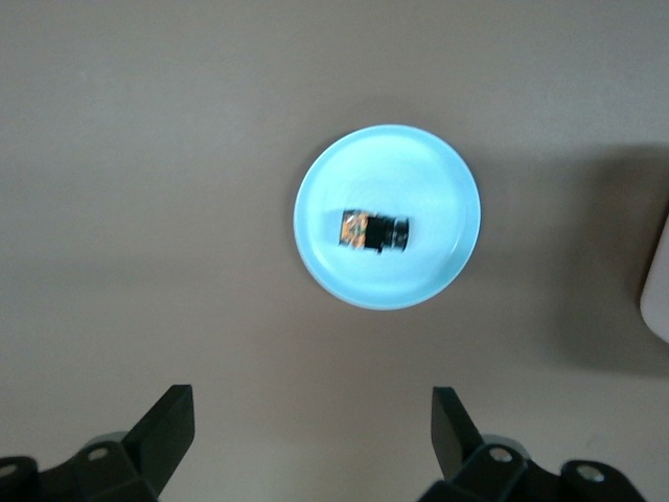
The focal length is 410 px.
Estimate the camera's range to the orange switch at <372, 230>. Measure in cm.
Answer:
39.2 centimeters.
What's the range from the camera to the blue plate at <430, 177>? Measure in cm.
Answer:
40.5 centimeters.
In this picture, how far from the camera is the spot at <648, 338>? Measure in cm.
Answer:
45.7 centimeters.
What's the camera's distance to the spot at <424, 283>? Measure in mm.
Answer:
430 millimeters.
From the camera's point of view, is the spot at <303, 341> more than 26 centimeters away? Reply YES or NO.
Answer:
YES.
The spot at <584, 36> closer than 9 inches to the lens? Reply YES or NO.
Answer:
NO.
